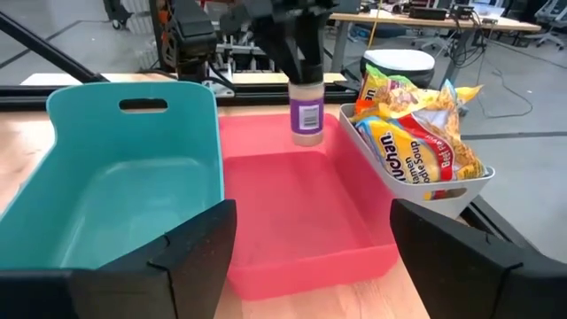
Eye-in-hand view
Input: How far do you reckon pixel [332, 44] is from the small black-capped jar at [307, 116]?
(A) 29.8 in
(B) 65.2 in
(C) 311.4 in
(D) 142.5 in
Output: (D) 142.5 in
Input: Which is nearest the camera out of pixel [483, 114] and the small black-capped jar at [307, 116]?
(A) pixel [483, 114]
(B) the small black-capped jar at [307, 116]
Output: (B) the small black-capped jar at [307, 116]
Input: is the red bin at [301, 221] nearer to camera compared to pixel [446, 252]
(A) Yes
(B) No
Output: (B) No
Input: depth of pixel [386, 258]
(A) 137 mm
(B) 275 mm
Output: (B) 275 mm
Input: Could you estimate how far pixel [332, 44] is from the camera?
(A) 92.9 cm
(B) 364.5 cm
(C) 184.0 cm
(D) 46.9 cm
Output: (B) 364.5 cm
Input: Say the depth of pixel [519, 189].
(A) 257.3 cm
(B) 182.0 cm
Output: (B) 182.0 cm
